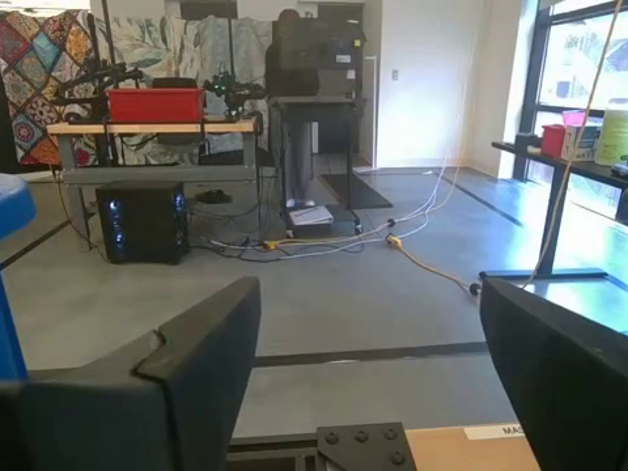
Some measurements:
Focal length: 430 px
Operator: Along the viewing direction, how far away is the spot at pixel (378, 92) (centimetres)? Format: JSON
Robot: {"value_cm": 472.8}
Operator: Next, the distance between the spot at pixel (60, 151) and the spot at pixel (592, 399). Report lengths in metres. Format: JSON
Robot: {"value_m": 3.161}
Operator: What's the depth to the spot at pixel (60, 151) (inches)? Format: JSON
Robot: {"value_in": 106.6}
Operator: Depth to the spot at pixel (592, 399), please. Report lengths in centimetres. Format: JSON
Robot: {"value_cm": 6.7}
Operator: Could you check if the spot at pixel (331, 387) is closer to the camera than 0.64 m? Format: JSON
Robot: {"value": false}
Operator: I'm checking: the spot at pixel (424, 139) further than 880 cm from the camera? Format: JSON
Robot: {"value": false}
